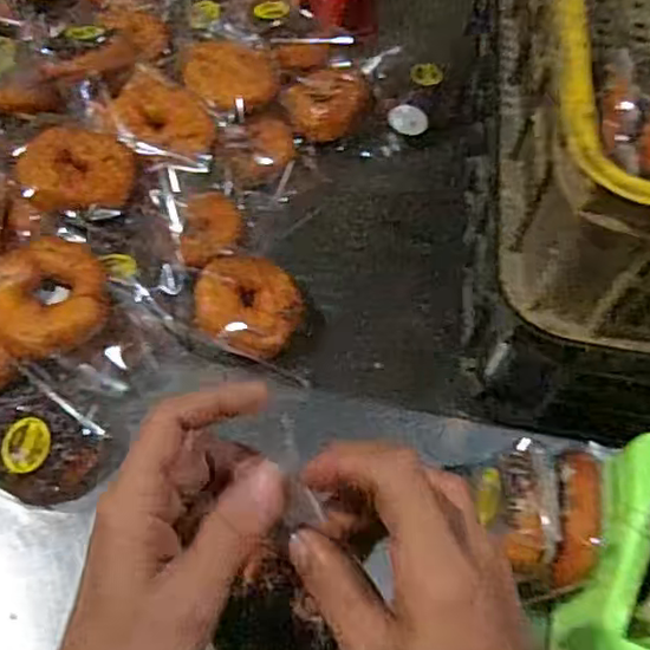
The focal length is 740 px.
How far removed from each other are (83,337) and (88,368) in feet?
0.081

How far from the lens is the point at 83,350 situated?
1.859ft

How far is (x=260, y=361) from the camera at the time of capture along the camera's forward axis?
63.6 centimetres

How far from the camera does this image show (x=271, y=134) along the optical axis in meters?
0.754

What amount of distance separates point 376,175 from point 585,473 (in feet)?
1.232

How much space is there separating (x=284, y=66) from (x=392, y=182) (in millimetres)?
172

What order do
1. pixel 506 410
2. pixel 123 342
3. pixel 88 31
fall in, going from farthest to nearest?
pixel 88 31
pixel 506 410
pixel 123 342

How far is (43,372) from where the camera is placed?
565 mm

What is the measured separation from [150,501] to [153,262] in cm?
34.8

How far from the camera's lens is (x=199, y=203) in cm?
68.4

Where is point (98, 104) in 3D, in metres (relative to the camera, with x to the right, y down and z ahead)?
(-0.221, -0.216, 0.704)

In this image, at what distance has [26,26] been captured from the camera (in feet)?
2.777

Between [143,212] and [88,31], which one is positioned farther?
[88,31]

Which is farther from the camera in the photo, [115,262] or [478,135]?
[478,135]

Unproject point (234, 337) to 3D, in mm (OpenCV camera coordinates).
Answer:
(-78, 11, 632)

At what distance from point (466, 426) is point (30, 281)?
1.250 ft

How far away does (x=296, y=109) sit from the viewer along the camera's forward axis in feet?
2.544

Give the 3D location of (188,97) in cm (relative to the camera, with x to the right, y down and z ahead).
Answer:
(-13.5, -22.4, 71.8)

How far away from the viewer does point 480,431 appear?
0.645 metres

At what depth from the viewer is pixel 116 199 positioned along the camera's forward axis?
0.626 m

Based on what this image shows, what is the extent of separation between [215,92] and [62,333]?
30.8cm

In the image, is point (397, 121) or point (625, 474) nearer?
point (625, 474)

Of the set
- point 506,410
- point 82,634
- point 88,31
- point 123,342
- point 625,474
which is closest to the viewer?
point 82,634
